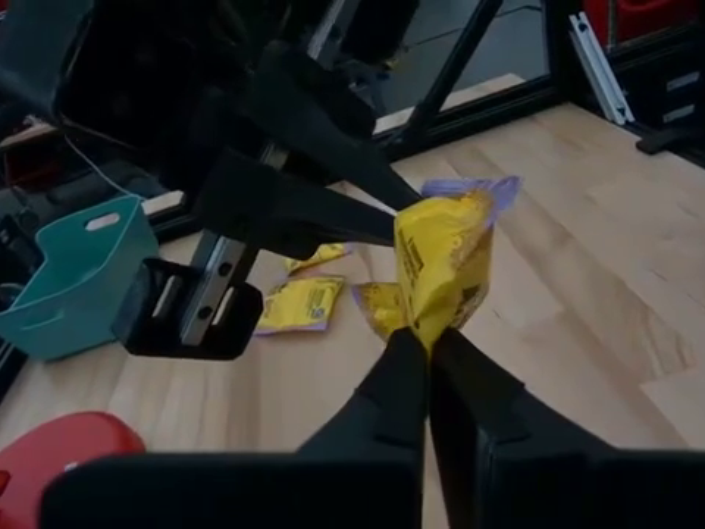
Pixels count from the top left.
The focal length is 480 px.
quick check: the spot at column 704, row 279 or the spot at column 467, row 422 closer to cam?
Answer: the spot at column 467, row 422
How far would I have to move to get from the spot at column 677, row 324 to the spot at column 328, row 300 in a straight line, in inches?
Answer: 10.7 inches
By what amount is the spot at column 328, row 300 deeper than the spot at column 677, row 324, in inches?
Answer: 4.6 inches
Give me the depth of the spot at column 168, row 254. (Unit: inches)
Answer: 24.8 inches
How much distance lies between the spot at column 645, row 385 and the spot at column 704, row 279, point to point, in inches?
Answer: 4.4 inches
What is the depth value of the spot at column 645, row 385, in inches?
Answer: 11.2 inches
Compute the depth of the spot at column 604, row 366 in camera coordinates. (Unit: inches)
Answer: 12.0 inches
